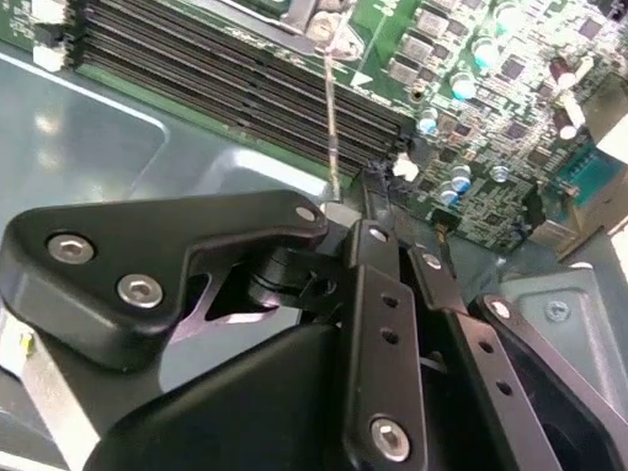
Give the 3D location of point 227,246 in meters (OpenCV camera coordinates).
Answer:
(-0.016, 0.002, 0.093)

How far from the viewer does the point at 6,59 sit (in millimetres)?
208

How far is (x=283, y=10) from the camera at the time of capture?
174 mm

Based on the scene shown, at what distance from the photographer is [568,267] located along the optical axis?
19.1cm

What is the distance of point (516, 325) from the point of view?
112mm

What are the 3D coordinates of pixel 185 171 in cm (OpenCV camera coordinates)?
(-5.3, -2.7, 20.5)

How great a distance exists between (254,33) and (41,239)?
0.14 meters

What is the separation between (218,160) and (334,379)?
15.9cm

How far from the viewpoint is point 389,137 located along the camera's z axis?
0.20 m

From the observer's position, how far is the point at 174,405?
0.207 ft

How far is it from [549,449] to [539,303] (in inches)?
4.49

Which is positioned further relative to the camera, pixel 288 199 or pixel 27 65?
pixel 27 65

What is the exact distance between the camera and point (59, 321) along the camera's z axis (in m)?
0.07

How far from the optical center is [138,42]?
0.20m

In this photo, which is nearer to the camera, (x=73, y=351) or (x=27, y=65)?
(x=73, y=351)

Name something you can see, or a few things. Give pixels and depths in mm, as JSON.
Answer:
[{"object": "thin lever", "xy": [330, 111], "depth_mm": 201}, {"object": "board", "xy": [536, 15], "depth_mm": 164}]

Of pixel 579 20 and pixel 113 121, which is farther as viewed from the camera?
pixel 113 121

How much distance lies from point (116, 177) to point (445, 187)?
0.449ft
